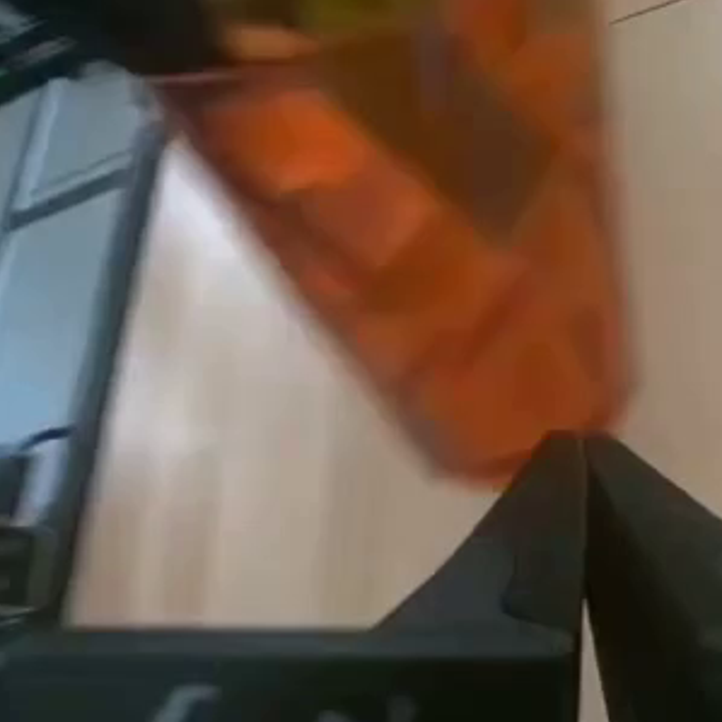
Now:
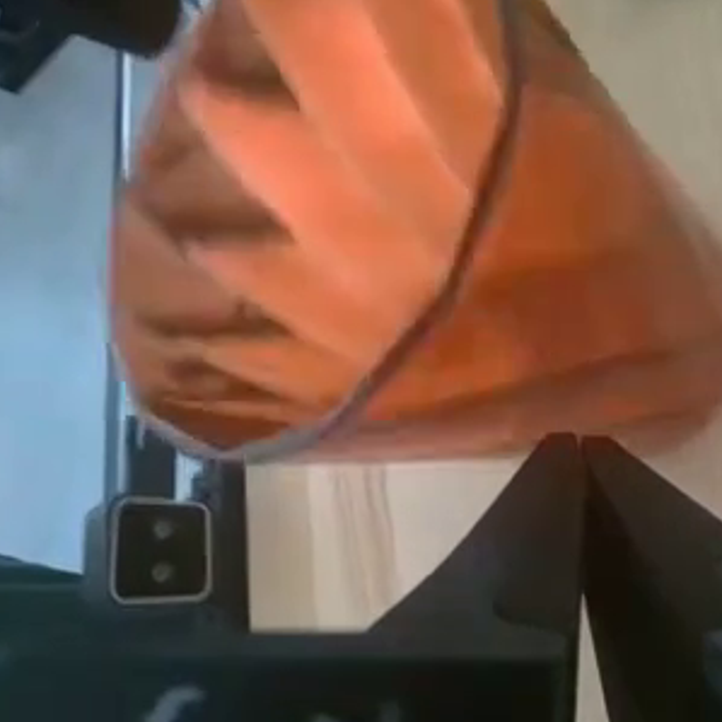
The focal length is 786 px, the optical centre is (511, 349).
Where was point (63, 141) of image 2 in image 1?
out of view
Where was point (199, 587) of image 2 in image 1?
[29, 600]
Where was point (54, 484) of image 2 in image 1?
out of view
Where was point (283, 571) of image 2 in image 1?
[107, 597]
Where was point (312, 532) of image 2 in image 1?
[140, 567]
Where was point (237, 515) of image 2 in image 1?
[76, 546]
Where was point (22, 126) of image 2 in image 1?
out of view
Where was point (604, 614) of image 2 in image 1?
on the gripper
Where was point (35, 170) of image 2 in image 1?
out of view
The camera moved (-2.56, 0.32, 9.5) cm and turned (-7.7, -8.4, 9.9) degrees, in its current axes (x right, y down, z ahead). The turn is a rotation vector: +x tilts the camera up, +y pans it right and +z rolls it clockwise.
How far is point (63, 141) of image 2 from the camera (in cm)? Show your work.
Match in image 1: out of view, so can't triangulate
Depth: about 267.7 cm
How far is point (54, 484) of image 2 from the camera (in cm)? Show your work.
Match in image 1: out of view, so can't triangulate
Depth: about 225.4 cm
